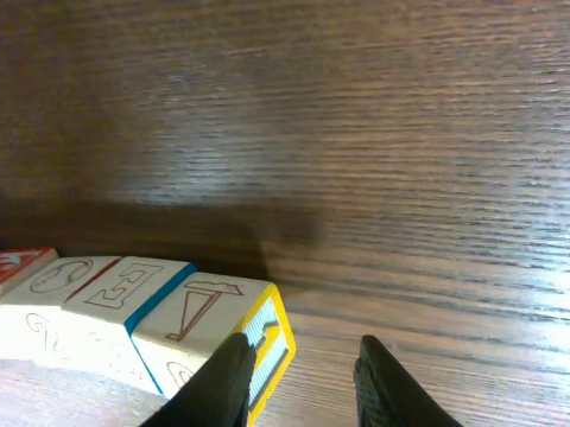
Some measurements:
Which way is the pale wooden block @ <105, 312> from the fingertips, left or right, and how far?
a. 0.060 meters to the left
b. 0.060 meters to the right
a
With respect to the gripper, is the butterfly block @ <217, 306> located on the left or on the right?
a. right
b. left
b
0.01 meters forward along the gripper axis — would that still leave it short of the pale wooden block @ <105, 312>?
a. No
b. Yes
b
